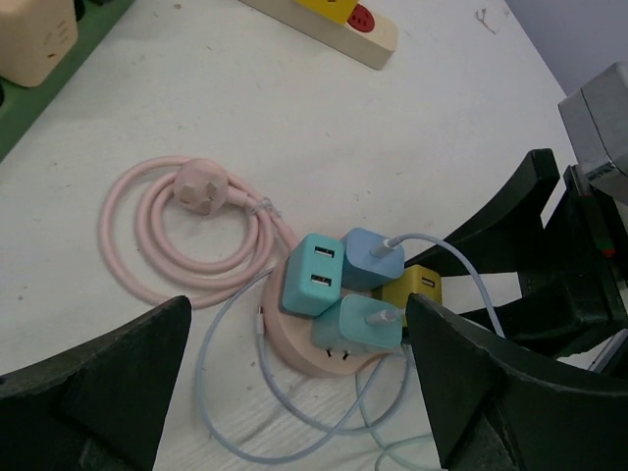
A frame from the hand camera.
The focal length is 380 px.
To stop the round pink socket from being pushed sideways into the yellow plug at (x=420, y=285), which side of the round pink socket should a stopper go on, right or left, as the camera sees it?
right
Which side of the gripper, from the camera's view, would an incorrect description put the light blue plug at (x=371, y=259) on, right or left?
left
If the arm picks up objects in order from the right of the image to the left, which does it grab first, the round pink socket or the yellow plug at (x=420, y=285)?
the yellow plug
